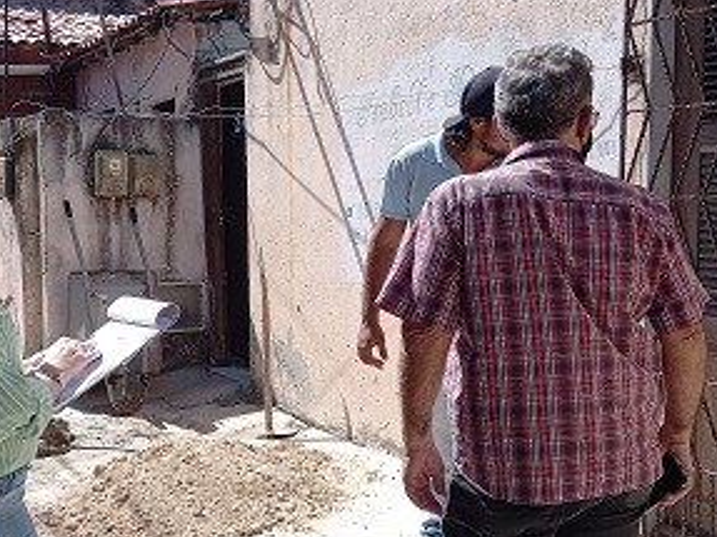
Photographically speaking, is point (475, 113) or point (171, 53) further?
point (171, 53)

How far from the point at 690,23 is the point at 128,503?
3.18 meters

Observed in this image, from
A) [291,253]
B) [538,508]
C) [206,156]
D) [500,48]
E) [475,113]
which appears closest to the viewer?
[538,508]

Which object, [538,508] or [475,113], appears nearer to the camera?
[538,508]

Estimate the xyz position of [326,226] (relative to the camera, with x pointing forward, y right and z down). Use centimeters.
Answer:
(639, -20, -25)

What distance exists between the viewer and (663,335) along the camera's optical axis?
2.29 m

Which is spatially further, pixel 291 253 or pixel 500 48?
pixel 291 253

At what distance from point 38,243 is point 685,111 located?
5.81 m

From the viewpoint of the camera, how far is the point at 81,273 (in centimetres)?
839

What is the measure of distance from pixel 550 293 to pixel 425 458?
1.63 ft

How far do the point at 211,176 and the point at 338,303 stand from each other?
319cm

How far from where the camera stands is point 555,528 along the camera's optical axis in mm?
2207

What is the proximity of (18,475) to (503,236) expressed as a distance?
1.04 meters

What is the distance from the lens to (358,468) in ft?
18.3

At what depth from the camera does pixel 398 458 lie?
5.73 m

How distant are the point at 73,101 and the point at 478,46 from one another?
8933 millimetres

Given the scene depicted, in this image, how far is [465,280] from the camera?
2.19 metres

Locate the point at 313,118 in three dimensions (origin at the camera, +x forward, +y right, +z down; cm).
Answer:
(648, -27, -90)

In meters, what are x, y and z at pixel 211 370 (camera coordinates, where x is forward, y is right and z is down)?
(8.48, -1.17, 0.81)

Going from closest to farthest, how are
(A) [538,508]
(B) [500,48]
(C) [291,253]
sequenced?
(A) [538,508]
(B) [500,48]
(C) [291,253]

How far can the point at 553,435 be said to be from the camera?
2138 millimetres

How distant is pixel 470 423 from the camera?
2.24m

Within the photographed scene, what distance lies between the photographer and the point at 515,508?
217 centimetres
